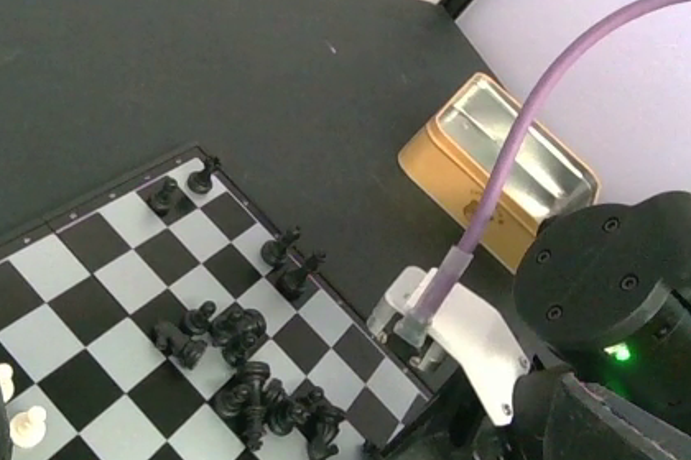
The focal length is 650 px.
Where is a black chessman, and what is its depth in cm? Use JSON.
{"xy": [171, 340], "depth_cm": 35.0}
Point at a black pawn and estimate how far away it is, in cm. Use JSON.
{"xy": [275, 250], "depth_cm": 42.7}
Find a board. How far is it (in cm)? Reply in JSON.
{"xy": [66, 296], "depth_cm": 34.3}
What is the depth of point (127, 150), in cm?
45.3
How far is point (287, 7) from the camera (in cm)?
70.0
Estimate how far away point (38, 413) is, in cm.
27.9
